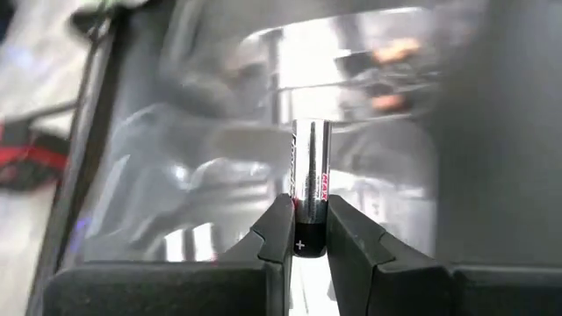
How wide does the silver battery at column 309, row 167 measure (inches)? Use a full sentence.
The silver battery at column 309, row 167 measures 0.5 inches across.
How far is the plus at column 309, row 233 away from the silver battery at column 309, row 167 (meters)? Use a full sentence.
distance from the plus at column 309, row 233 to the silver battery at column 309, row 167 is roughly 0.023 meters
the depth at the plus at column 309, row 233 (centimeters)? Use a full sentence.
In this image, the depth of the plus at column 309, row 233 is roughly 9.9 centimeters.
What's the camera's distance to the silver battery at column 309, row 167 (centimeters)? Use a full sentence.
The distance from the camera to the silver battery at column 309, row 167 is 10.3 centimeters.
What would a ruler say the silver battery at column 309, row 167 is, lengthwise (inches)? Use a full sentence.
Judging from the image, the silver battery at column 309, row 167 is about 2.0 inches long.
